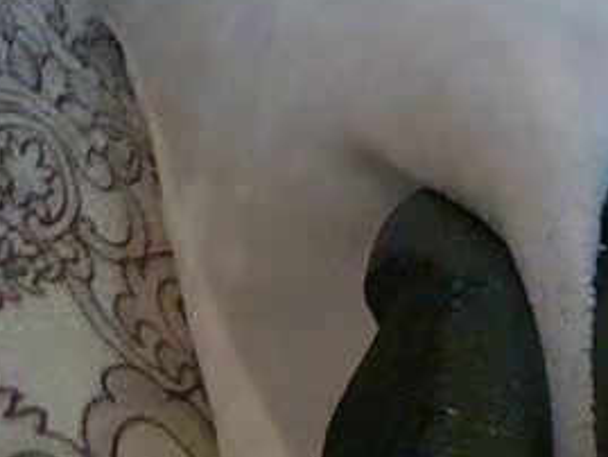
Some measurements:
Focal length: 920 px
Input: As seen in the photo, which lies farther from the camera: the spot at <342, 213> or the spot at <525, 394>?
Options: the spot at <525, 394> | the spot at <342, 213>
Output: the spot at <342, 213>
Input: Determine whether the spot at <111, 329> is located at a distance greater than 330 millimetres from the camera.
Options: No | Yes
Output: No
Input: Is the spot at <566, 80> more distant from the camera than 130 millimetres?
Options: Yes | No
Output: No
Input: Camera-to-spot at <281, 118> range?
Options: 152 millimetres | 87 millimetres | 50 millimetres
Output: 152 millimetres
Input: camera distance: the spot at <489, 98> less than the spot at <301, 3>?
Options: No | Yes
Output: Yes
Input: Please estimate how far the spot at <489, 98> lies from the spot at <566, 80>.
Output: 7 millimetres.
